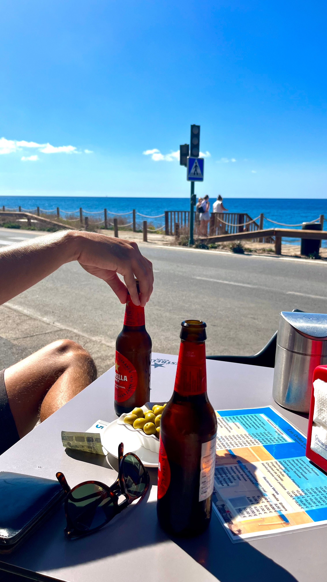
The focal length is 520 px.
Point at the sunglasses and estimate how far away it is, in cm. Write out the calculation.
Pixel: (103, 497)
Edges: (64, 529), (144, 467)
Apparent span = √((144 − 64)² + (529 − 467)²) = 101 px
Actual span ≈ 10.9 cm
Distance = focal length × actual span ÷ apparent span = 520 × 10.9 ÷ 101 = 56.1 cm
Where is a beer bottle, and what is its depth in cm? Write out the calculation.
Pixel: (188, 442)
Edges: (183, 534), (193, 319)
Apparent span = √((193 − 183)² + (534 − 319)²) = 215 px
Actual span ≈ 21.9 cm
Distance = focal length × actual span ÷ apparent span = 520 × 21.9 ÷ 215 = 53.0 cm
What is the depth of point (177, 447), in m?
0.527
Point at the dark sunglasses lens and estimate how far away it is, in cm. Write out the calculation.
Pixel: (89, 507)
Edges: (75, 526), (103, 489)
Apparent span = √((103 − 75)² + (526 − 489)²) = 46 px
Actual span ≈ 5.0 cm
Distance = focal length × actual span ÷ apparent span = 520 × 5.0 ÷ 46 = 56.5 cm
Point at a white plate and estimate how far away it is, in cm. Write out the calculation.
Pixel: (128, 443)
Edges: (104, 430), (157, 462)
Apparent span = √((157 − 104)² + (462 − 430)²) = 62 px
Actual span ≈ 7.9 cm
Distance = focal length × actual span ÷ apparent span = 520 × 7.9 ÷ 62 = 66.3 cm
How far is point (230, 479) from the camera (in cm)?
62.3
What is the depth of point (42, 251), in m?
0.792
